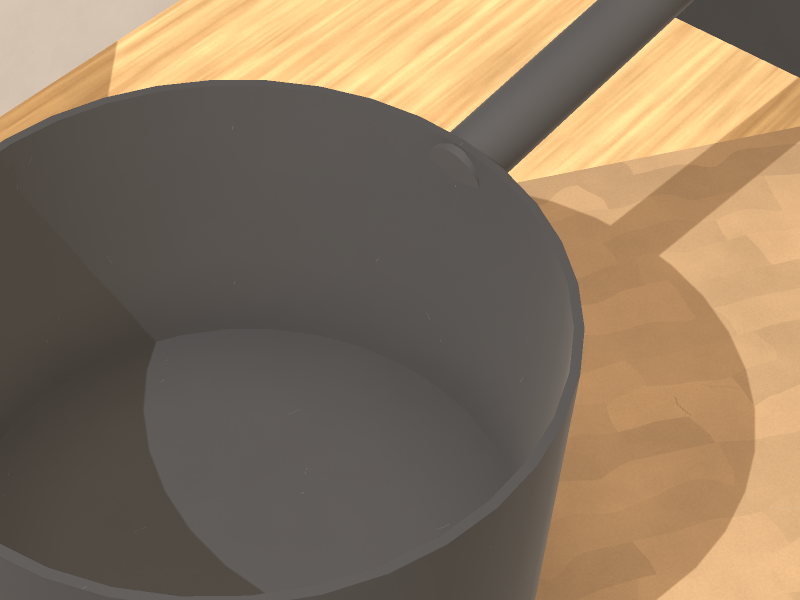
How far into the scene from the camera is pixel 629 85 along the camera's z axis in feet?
2.454

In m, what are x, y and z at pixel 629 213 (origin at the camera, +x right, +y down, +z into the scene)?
(0.090, -0.034, 0.693)

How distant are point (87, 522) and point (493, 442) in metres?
0.140

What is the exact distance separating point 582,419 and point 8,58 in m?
0.458

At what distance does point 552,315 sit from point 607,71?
94mm

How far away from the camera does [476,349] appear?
59.1 centimetres

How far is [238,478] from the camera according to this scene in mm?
591

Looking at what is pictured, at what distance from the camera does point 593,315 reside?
2.146 feet

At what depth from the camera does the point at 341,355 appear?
63.1 cm

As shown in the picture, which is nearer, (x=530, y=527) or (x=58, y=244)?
(x=530, y=527)

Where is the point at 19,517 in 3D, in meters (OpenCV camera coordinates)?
(-0.125, 0.071, 0.577)

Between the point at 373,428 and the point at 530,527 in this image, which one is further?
the point at 373,428

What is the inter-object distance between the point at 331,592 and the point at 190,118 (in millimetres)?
196

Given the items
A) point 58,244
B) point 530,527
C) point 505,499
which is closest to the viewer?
point 505,499

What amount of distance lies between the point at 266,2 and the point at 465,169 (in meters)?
0.265

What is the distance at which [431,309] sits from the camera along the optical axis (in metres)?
0.600

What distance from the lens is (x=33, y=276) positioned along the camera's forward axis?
1.893ft

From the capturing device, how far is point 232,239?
1.991 ft

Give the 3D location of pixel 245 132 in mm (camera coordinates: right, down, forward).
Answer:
(-50, -55, 574)

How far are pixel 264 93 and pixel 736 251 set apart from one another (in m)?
0.215

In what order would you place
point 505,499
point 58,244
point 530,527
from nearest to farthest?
point 505,499
point 530,527
point 58,244

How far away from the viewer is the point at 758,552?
582mm

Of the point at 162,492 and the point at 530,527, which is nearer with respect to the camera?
the point at 530,527
